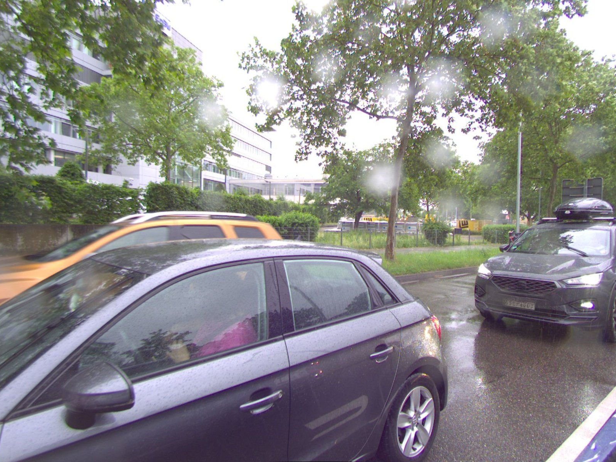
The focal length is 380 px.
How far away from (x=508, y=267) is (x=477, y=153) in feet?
67.5

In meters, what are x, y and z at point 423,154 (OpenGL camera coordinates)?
(5.23, 3.30, -17.03)

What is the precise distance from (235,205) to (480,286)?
2000cm

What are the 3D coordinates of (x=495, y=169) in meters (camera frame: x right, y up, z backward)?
(12.32, 3.86, -24.61)

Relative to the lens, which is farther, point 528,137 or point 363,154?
point 363,154

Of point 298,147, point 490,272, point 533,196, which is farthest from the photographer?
point 533,196

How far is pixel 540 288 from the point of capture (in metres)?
5.25

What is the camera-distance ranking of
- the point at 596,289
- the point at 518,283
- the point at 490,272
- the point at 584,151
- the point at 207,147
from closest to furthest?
the point at 596,289
the point at 518,283
the point at 490,272
the point at 584,151
the point at 207,147

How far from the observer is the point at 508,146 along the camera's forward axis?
22785mm

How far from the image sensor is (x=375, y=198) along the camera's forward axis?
32.4 metres

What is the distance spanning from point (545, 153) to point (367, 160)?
1475 centimetres

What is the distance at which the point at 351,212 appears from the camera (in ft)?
108

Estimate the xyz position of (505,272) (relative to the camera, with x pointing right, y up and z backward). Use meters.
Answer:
(2.89, -0.58, -5.51)

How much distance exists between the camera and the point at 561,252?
5936 mm

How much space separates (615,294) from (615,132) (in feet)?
80.0

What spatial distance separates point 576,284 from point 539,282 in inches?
17.6

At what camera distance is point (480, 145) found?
23.9m

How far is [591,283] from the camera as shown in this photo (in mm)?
4882

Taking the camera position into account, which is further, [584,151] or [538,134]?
[584,151]

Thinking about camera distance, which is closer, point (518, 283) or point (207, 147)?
point (518, 283)

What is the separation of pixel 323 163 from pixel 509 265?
10199 mm

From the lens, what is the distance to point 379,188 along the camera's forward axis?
33.5 m

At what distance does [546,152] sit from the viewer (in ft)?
71.5
